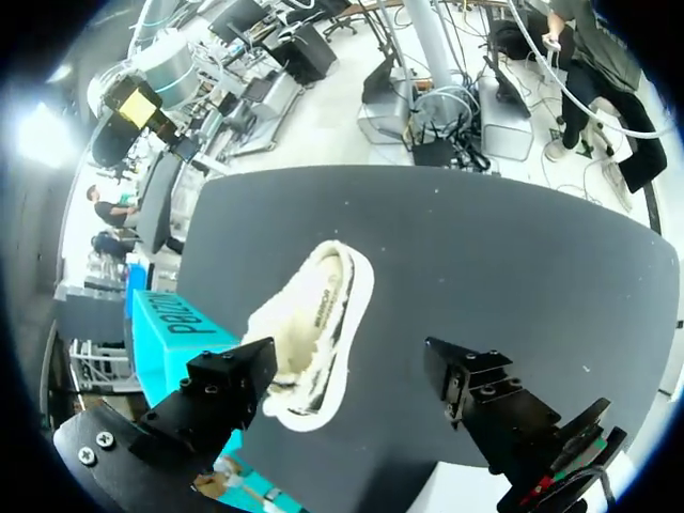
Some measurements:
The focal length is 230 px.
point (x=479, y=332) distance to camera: 20.9 centimeters
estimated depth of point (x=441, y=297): 23.6 centimeters
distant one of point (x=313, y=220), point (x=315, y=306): point (x=313, y=220)
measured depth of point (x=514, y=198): 21.0 centimeters
